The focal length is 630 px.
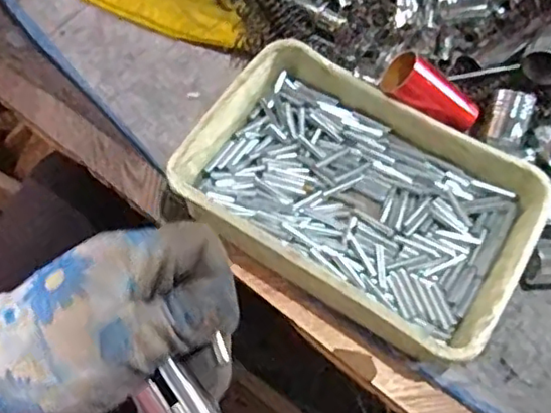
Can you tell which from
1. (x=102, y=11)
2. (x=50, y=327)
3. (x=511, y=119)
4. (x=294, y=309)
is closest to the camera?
(x=50, y=327)

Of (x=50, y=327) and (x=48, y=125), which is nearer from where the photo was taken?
(x=50, y=327)

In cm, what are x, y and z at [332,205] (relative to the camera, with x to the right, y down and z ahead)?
(3.7, 0.0, 40.6)

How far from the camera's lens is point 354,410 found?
2.863ft

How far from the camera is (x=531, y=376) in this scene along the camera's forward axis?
1.227 feet

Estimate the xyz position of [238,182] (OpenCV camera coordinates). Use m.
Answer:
(-0.024, -0.015, 0.403)

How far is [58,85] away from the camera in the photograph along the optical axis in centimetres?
44.0

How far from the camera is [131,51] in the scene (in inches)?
17.93

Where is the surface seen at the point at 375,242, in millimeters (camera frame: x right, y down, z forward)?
(62, 22, 396)

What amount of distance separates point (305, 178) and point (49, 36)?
0.218 metres

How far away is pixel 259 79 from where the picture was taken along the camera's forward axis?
413 mm

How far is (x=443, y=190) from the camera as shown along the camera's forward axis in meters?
0.414

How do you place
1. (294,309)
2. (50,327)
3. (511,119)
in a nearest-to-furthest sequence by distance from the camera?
(50,327), (294,309), (511,119)

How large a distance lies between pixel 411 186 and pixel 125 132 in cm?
19.5

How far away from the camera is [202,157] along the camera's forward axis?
392 mm

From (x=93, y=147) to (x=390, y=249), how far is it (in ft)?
0.677

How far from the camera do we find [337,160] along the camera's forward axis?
16.43 inches

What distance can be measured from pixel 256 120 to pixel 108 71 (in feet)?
0.383

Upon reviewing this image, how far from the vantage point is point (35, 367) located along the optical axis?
233mm

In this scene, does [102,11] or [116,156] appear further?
[102,11]

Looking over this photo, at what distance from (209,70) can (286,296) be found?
177 mm

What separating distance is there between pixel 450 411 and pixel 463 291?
2.73 inches

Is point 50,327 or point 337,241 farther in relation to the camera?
point 337,241
